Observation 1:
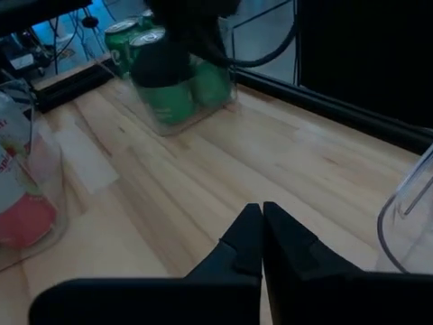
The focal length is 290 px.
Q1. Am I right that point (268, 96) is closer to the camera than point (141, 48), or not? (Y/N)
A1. N.

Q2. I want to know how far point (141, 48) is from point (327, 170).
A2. 237 mm.

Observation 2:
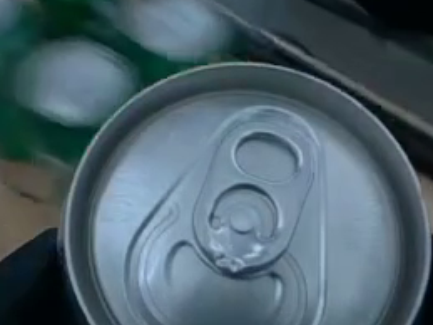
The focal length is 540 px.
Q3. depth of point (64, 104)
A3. 267 mm.

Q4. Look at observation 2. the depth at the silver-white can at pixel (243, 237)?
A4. 81 mm.

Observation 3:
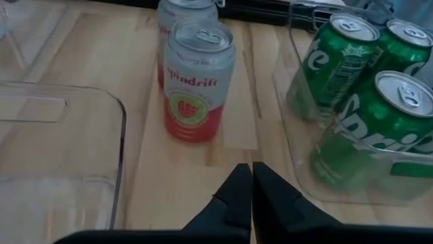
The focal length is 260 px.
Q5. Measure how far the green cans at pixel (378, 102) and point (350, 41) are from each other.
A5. 88 mm.

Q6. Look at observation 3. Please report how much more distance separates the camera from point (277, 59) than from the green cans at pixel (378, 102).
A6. 235 mm.

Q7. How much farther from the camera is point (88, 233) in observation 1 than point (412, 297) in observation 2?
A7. 245 mm.

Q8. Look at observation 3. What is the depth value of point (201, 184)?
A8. 268 mm.

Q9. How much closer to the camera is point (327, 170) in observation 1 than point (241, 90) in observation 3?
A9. 57 mm.

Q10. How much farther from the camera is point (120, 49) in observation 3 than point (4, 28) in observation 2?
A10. 86 mm.

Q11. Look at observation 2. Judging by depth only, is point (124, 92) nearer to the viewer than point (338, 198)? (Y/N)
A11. N.

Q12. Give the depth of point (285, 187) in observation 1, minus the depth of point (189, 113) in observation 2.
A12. 223 mm.

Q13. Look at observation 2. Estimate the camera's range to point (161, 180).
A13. 85 mm.

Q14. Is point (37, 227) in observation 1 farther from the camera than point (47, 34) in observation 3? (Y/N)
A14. N.

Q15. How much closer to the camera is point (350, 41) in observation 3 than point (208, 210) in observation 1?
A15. 50 mm.

